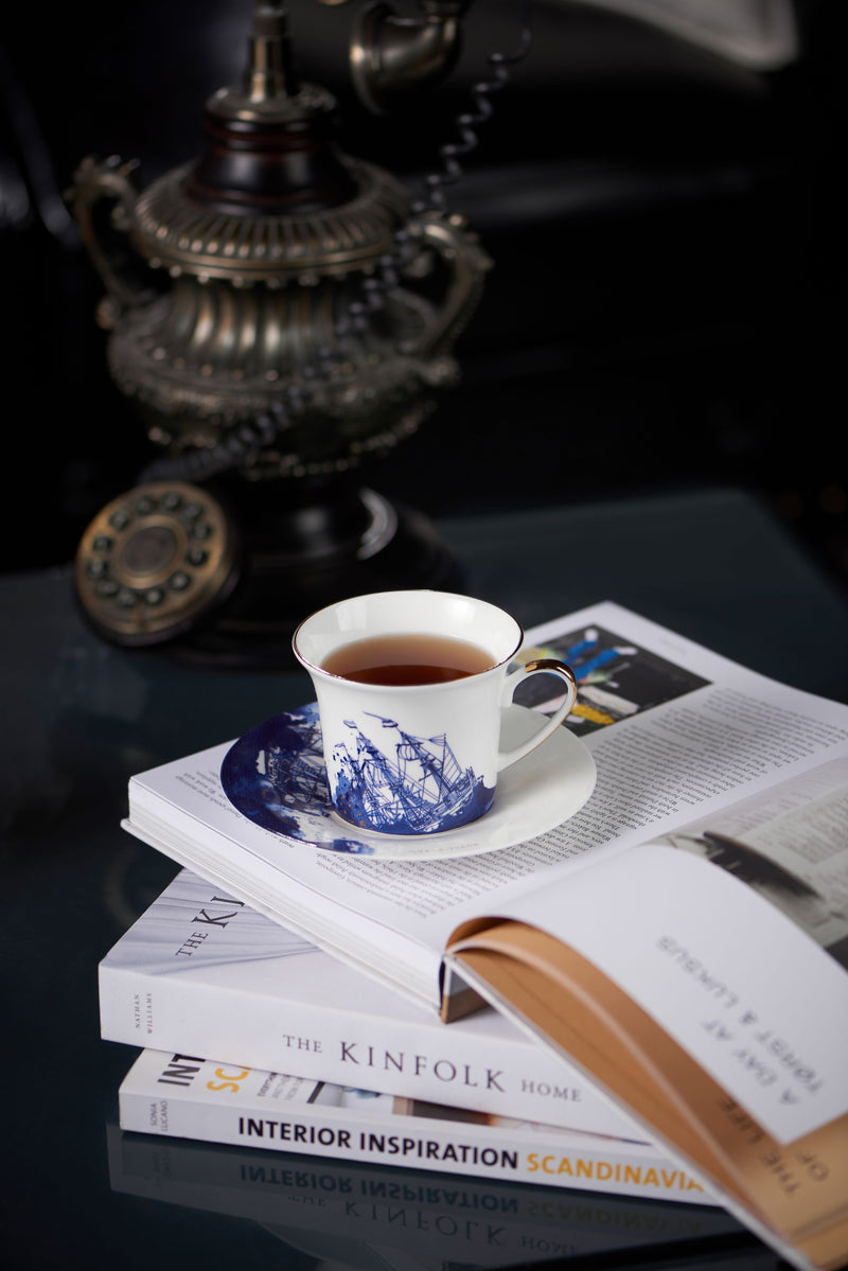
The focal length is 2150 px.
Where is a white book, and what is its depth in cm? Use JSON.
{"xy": [383, 1131], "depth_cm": 81.3}
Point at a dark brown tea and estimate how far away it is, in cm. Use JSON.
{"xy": [407, 659], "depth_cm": 90.4}
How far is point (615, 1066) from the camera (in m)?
0.769
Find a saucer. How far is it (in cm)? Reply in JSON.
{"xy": [311, 818], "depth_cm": 88.1}
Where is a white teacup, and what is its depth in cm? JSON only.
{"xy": [425, 717], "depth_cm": 85.2}
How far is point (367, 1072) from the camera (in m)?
0.820
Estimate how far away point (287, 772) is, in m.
0.912
